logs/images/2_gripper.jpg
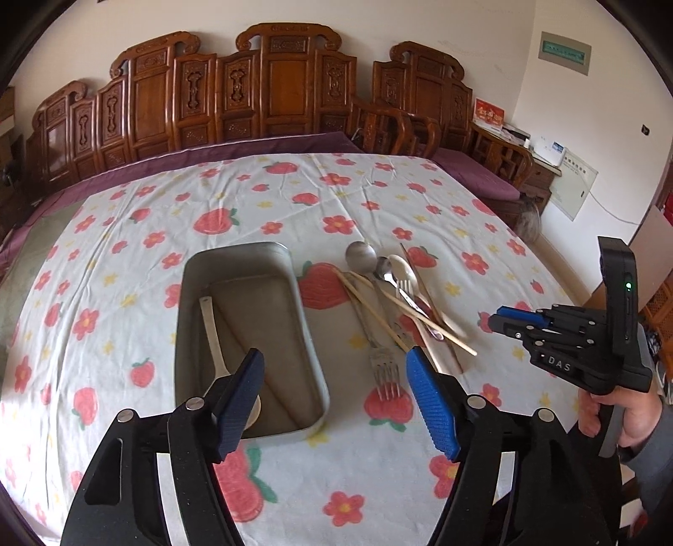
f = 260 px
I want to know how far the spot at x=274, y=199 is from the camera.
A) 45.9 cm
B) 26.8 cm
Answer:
A) 45.9 cm
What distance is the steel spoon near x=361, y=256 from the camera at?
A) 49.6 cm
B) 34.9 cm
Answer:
B) 34.9 cm
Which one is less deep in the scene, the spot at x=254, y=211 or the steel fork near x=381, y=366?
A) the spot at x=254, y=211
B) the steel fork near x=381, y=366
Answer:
B) the steel fork near x=381, y=366
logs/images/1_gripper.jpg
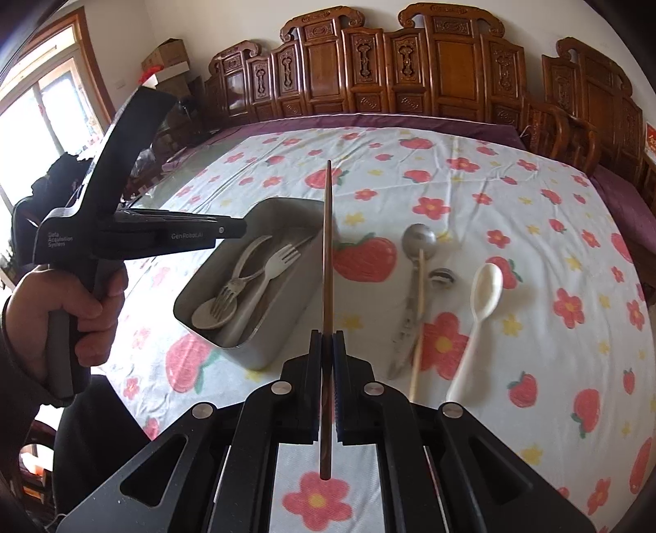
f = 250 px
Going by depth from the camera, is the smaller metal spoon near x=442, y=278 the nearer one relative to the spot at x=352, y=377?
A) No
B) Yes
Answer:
A) No
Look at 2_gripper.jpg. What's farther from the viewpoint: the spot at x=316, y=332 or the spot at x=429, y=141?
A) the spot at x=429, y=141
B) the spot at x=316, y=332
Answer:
A) the spot at x=429, y=141
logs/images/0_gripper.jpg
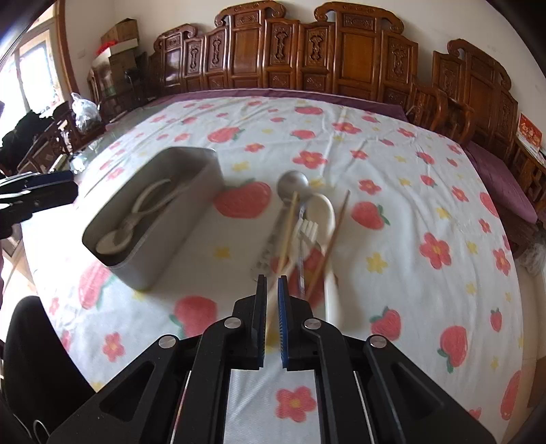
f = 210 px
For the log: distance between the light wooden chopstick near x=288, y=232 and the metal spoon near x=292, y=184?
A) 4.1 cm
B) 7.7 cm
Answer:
B) 7.7 cm
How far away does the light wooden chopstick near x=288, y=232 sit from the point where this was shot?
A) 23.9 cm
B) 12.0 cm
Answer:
A) 23.9 cm
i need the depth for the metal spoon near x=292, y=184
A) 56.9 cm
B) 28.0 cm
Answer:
B) 28.0 cm
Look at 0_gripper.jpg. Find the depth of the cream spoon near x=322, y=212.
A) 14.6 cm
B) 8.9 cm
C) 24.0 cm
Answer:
C) 24.0 cm
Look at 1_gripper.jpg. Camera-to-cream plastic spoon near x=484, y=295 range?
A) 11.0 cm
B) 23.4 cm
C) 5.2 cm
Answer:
B) 23.4 cm
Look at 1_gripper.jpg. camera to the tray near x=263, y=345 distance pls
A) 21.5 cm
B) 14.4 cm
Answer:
A) 21.5 cm
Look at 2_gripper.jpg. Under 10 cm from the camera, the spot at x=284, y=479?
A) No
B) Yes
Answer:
A) No
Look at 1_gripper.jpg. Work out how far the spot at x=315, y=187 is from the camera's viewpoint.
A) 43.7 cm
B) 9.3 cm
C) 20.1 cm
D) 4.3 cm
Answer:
A) 43.7 cm
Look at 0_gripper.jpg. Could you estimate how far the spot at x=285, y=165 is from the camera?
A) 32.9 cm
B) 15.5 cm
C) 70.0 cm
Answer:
A) 32.9 cm
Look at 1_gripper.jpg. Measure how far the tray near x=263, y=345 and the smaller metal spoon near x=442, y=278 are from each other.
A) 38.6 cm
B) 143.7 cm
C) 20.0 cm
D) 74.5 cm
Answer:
C) 20.0 cm
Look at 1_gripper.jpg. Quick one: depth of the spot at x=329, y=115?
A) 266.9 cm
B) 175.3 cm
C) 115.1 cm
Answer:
C) 115.1 cm
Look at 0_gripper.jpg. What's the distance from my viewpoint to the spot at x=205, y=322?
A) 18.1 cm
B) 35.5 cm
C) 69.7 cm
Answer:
A) 18.1 cm
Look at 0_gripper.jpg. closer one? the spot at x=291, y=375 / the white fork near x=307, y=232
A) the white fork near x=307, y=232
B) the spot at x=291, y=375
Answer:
B) the spot at x=291, y=375
